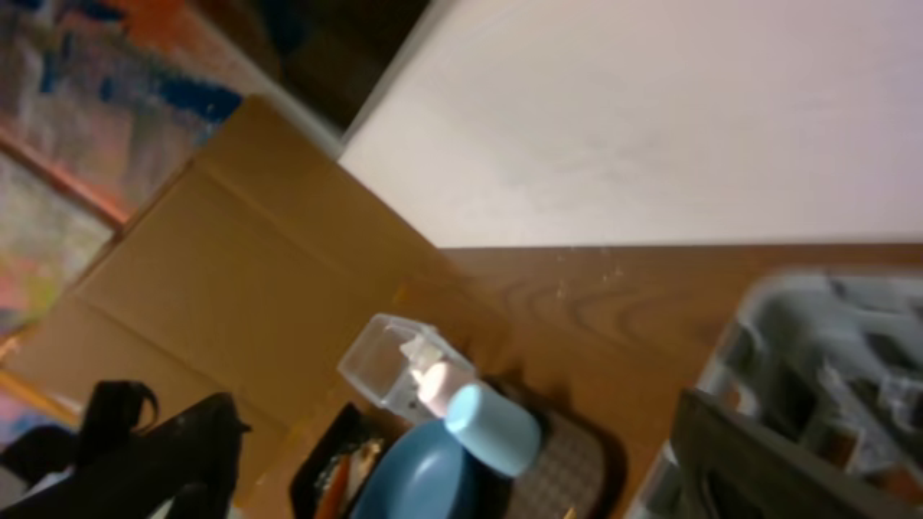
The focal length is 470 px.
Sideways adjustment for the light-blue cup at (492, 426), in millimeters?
That's 34 mm right.
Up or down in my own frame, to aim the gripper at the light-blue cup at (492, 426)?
Move down.
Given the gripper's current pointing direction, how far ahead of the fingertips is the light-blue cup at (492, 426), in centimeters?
28.9 cm in the pointing direction.
